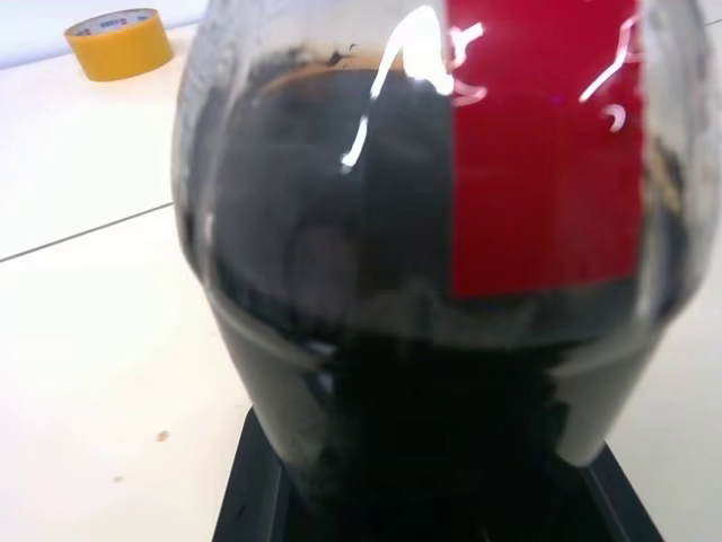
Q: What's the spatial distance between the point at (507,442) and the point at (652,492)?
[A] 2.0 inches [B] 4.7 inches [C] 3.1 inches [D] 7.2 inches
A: [C]
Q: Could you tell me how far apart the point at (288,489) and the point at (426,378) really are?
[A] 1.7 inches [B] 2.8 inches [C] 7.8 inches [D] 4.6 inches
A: [A]
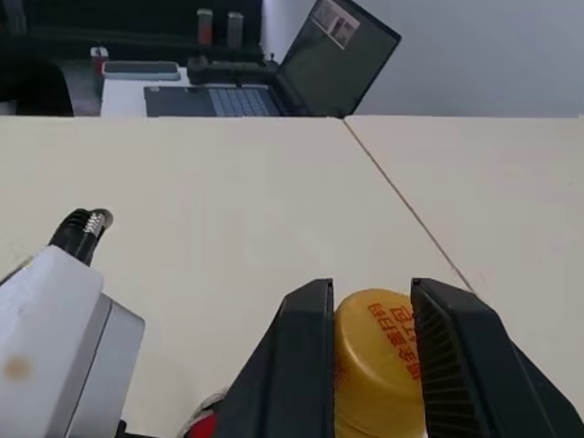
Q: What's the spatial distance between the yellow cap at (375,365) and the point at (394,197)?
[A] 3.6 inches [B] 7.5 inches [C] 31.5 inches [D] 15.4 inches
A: [D]
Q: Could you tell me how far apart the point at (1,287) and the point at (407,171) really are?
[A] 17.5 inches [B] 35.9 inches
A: [A]
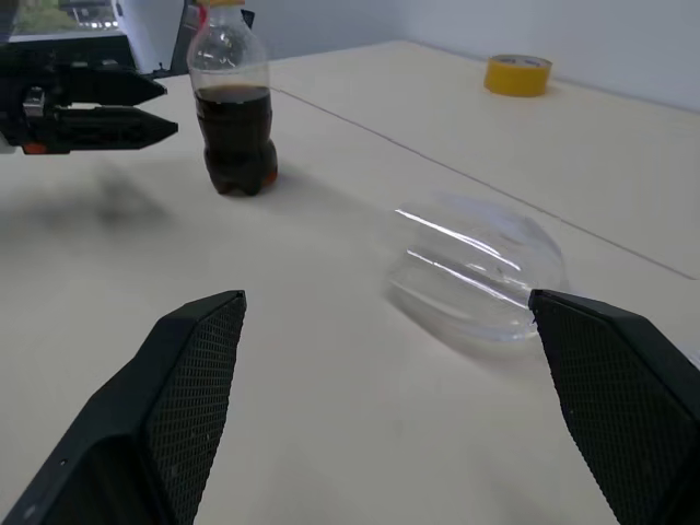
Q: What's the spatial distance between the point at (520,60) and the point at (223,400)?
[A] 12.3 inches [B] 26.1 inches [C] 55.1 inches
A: [B]
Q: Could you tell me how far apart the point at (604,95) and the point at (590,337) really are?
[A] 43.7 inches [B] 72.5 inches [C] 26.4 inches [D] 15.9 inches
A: [C]
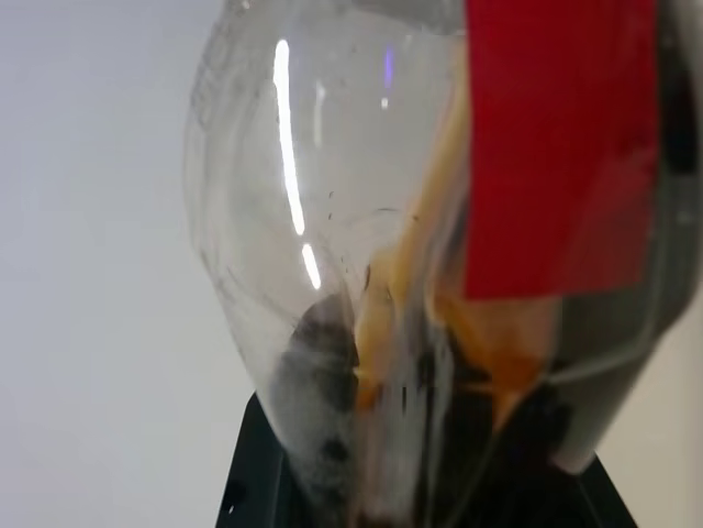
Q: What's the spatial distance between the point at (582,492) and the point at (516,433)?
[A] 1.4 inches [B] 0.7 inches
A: [B]
